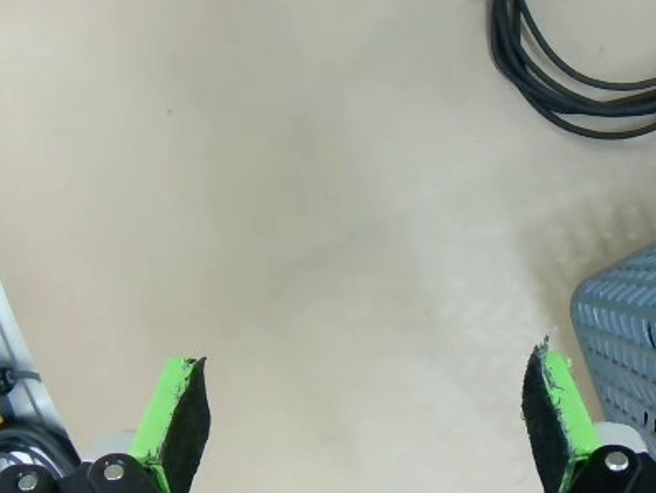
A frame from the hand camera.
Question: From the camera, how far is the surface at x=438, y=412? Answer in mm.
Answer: It's about 332 millimetres away.

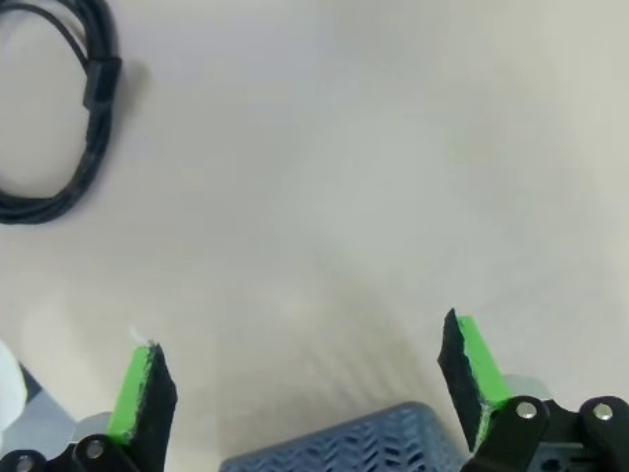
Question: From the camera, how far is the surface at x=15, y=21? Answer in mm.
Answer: It's about 262 millimetres away.

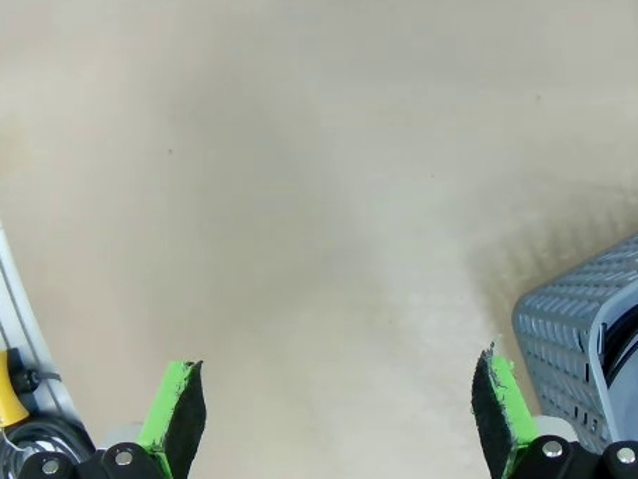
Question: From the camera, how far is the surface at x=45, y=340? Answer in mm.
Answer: It's about 329 millimetres away.

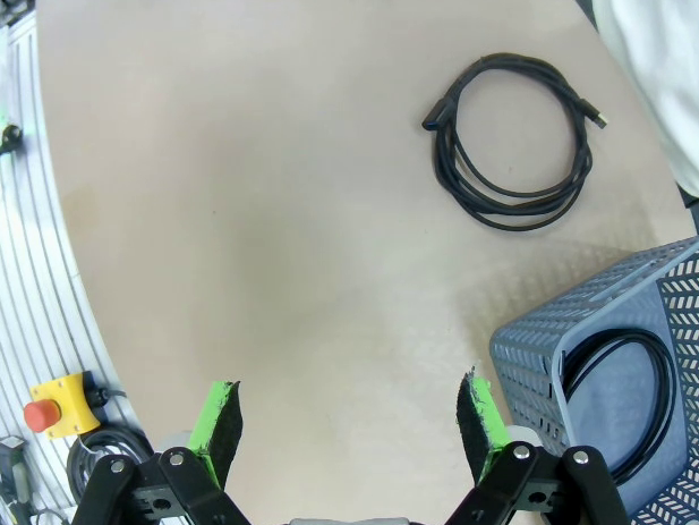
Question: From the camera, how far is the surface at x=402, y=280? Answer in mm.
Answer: It's about 331 millimetres away.

